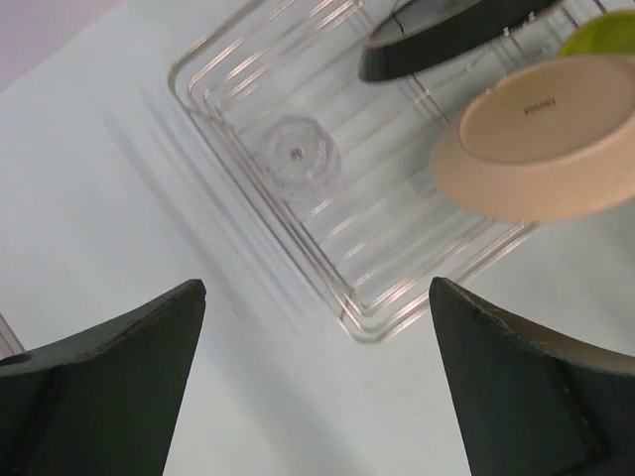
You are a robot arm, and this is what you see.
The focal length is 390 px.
L/R of the beige plate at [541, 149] w.r.t. gripper = right
the beige plate approach-axis distance ahead of gripper (centimetres) = 16
axial distance tip to the dish rack at [369, 243] (centimetres) = 19
lateral correction for the yellow-green bowl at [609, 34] = right
the dish rack at [369, 243] sideways distance from gripper (centimetres; use signs: + is right) = 6
